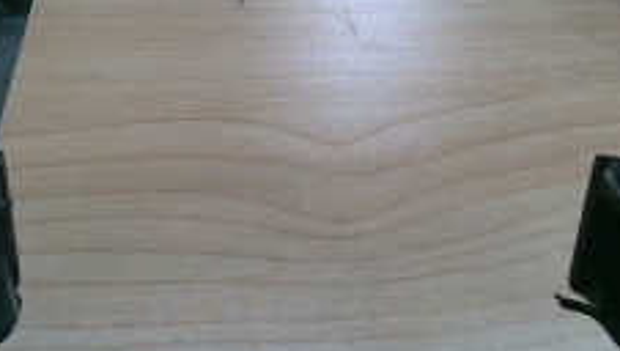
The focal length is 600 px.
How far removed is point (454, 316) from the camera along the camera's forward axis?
132mm

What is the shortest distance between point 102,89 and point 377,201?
8.5 cm

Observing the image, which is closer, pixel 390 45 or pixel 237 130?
pixel 237 130

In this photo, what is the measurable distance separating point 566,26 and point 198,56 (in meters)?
0.121

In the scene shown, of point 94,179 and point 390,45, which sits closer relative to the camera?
point 94,179

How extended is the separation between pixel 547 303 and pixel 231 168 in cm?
7.9

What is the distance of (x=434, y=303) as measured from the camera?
0.134m

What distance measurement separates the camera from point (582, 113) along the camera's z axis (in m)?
0.179

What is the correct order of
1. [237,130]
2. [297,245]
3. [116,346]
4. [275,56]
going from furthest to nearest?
[275,56] → [237,130] → [297,245] → [116,346]

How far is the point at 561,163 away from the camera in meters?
0.165

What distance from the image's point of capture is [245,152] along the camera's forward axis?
0.158 meters

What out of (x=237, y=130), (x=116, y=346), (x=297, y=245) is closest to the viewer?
(x=116, y=346)

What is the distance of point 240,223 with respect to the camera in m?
0.143

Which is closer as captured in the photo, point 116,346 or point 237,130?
point 116,346

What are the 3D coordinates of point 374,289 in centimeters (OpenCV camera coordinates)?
(1.4, 2.5, 13.5)

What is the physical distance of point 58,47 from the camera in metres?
0.179

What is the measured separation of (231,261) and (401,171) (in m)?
0.052

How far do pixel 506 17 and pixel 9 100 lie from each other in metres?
0.161

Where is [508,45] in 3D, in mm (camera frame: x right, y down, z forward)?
(62, -41, 198)

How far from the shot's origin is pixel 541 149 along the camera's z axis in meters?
0.168

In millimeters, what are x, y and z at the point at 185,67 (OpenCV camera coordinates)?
(-38, -33, 178)

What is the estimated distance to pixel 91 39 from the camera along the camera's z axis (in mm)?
183

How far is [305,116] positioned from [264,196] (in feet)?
0.102
